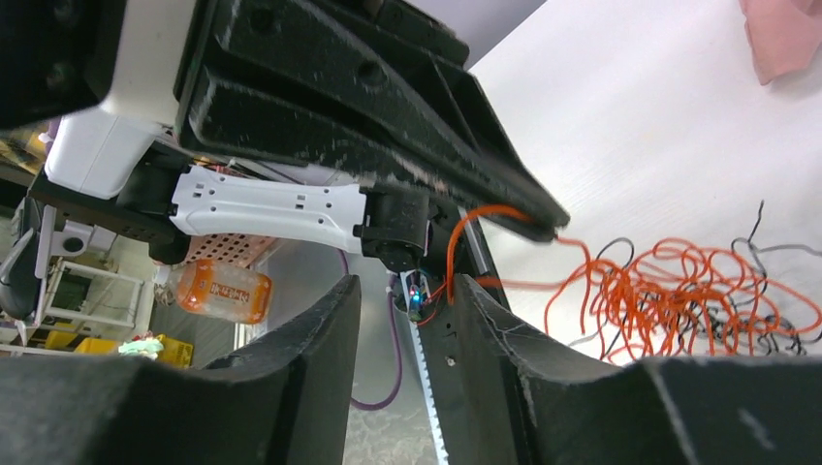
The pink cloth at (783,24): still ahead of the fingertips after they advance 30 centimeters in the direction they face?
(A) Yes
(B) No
(B) No

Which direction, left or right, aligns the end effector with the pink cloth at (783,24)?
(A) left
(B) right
(B) right

